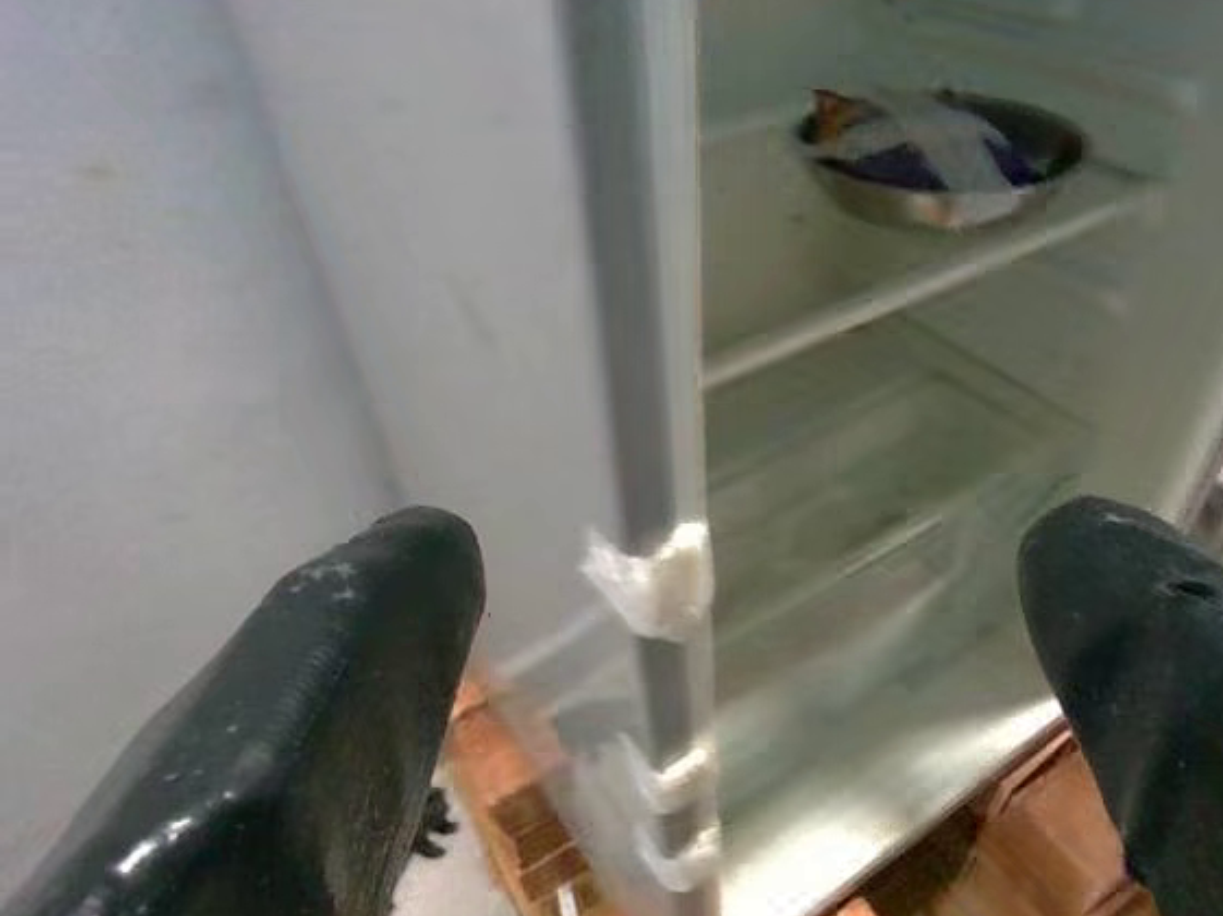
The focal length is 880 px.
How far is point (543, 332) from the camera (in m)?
0.252
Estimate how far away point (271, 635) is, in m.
0.067
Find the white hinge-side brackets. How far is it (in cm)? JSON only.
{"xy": [648, 579], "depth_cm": 29.2}
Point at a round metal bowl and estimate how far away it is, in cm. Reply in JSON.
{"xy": [938, 155], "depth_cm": 46.1}
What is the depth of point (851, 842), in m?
0.638
